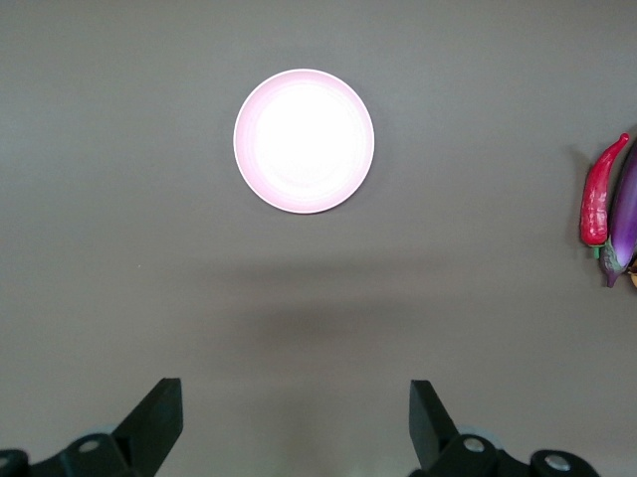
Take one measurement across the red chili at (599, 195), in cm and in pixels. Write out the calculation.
Real size: about 14.2 cm
Opposite edges: (588, 245), (611, 145)
Apparent size = sqrt((611 - 588)^2 + (245 - 145)^2) = 103 px
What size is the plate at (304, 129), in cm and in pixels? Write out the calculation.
Real size: about 20.2 cm
Opposite edges: (304, 70), (304, 213)
Apparent size = 213 - 70 = 143 px
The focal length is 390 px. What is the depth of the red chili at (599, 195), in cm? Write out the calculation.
Depth = focal length * real size / apparent size = 390 * 14.2 / 103 = 53.8 cm
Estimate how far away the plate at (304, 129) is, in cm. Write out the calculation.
Depth = focal length * real size / apparent size = 390 * 20.2 / 143 = 55.1 cm
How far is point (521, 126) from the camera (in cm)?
55.7
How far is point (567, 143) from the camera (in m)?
0.559
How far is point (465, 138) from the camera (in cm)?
56.1
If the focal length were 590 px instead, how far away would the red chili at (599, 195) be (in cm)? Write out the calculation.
Depth = focal length * real size / apparent size = 590 * 14.2 / 103 = 81.3 cm
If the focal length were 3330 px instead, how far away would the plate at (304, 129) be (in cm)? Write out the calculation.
Depth = focal length * real size / apparent size = 3330 * 20.2 / 143 = 470.4 cm
